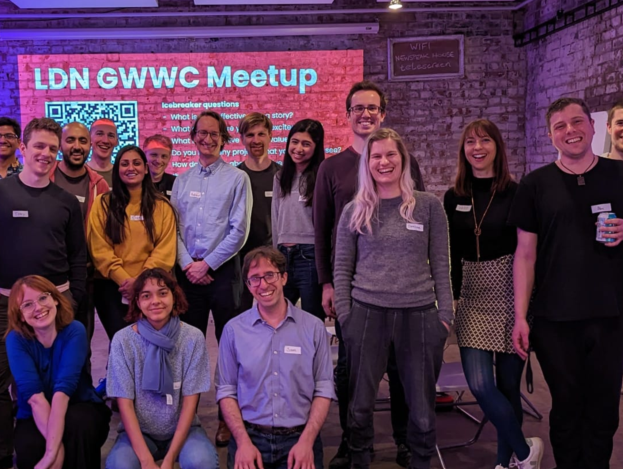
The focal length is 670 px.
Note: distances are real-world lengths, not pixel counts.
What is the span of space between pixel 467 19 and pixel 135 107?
13.6ft

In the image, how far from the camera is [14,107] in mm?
7675

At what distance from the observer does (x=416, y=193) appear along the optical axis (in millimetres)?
2892

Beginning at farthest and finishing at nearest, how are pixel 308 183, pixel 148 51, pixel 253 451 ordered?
pixel 148 51
pixel 308 183
pixel 253 451

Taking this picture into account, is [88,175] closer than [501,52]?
Yes

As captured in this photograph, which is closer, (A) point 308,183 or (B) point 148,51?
(A) point 308,183

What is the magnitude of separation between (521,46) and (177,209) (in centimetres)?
615

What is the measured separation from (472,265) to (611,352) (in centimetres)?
66

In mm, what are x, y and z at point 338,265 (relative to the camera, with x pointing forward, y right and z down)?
(2958, 110, 137)

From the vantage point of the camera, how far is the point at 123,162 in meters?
3.28

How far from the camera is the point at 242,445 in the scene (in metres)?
2.57

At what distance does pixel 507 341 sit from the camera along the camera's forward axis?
2.98 metres

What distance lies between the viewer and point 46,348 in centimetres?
271

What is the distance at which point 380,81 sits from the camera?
825 centimetres

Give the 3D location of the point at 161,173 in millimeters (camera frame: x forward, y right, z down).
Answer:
(4203, -966, -389)

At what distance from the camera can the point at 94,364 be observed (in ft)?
16.0

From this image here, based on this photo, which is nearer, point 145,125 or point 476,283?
point 476,283

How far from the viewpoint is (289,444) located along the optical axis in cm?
267

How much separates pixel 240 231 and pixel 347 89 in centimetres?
508

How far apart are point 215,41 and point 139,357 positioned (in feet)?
19.9

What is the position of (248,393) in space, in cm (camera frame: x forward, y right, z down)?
(270, -26, 65)

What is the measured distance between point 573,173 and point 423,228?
0.60 metres

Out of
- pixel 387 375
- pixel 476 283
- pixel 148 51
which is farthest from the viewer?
pixel 148 51
